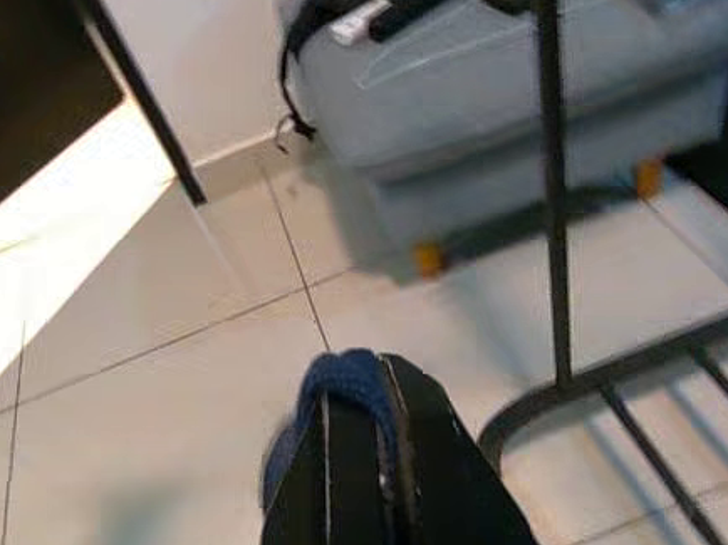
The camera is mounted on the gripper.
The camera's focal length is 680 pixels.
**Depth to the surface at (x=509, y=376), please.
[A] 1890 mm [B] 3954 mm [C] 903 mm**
C

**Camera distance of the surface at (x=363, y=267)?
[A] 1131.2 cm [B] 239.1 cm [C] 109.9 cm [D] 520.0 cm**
C

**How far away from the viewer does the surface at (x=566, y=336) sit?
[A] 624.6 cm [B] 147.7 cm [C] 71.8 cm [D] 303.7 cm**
C

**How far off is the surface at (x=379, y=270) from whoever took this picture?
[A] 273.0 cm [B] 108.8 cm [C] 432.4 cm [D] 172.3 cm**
B

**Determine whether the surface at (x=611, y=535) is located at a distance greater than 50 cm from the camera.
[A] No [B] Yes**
B

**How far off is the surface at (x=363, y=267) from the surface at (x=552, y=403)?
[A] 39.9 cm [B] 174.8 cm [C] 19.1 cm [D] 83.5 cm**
A

